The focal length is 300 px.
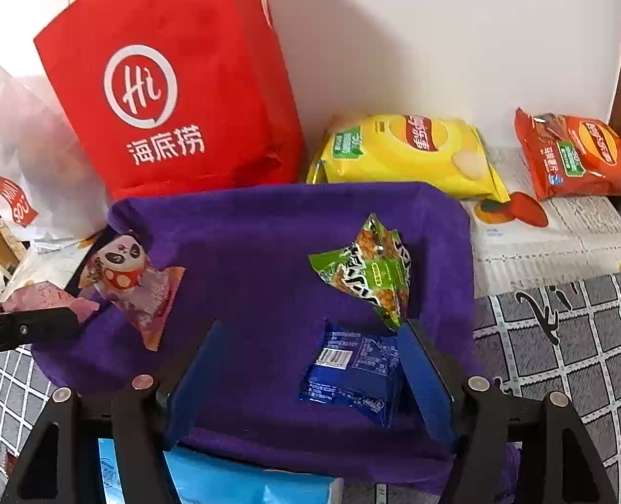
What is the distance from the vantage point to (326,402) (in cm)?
15.7

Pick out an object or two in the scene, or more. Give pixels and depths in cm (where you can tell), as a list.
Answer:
- orange chip bag [573,157]
- yellow chip bag [407,153]: 25.3 cm
- blue packet [354,376]: 15.0 cm
- panda snack [130,274]: 19.7 cm
- cloth [256,245]: 25.5 cm
- light blue pack [237,503]

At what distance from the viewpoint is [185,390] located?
0.07m

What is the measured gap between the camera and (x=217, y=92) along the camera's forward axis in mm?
205

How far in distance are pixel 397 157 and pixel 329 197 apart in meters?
0.07

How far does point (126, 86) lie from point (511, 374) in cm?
36.9

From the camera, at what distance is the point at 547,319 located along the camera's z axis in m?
0.16

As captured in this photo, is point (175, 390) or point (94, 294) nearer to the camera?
point (175, 390)

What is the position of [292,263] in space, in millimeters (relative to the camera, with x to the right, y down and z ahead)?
(-14, 9, 235)

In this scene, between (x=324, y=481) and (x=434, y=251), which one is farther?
(x=434, y=251)

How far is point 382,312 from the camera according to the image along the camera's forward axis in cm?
17.6

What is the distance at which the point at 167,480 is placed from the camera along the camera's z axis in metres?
0.04

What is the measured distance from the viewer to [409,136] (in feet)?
0.86

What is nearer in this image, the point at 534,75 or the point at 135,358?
the point at 135,358

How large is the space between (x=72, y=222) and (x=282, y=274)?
30.7cm

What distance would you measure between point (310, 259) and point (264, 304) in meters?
0.05

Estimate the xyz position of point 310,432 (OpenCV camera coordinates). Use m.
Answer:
(0.000, 0.102, 0.147)

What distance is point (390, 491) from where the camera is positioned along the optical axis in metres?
0.12
